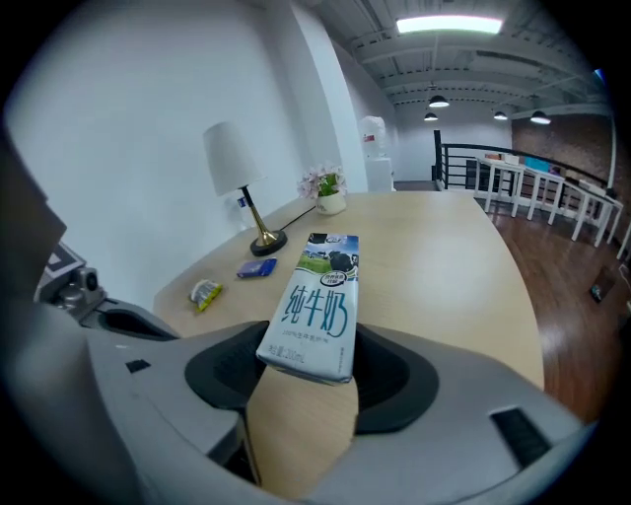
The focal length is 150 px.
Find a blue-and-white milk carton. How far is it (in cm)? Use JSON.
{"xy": [316, 302], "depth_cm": 8.7}
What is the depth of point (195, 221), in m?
0.553
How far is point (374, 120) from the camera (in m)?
1.176
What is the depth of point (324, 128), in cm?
87.9
